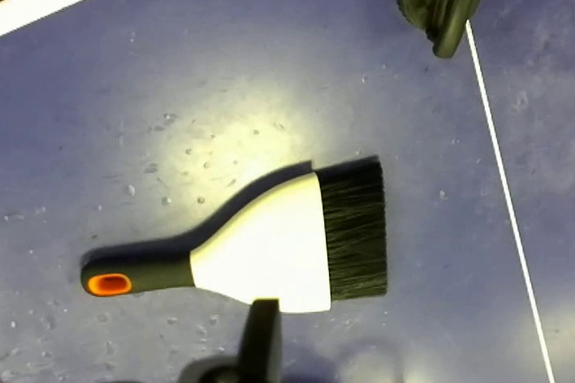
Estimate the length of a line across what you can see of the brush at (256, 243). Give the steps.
True size: about 29.0 cm
Edges: (82, 262), (385, 229)
Size in pixels = sqrt((385 - 82)^2 + (262 - 229)^2) = 305 px
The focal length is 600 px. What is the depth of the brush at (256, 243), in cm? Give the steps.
Depth = focal length * true size / size in pixels = 600 * 29.0 / 305 = 57.0 cm
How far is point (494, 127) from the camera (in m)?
0.573
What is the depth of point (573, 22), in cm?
53.6
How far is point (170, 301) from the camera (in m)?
0.598
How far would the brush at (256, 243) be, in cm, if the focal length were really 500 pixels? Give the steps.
Depth = focal length * true size / size in pixels = 500 * 29.0 / 305 = 47.5 cm
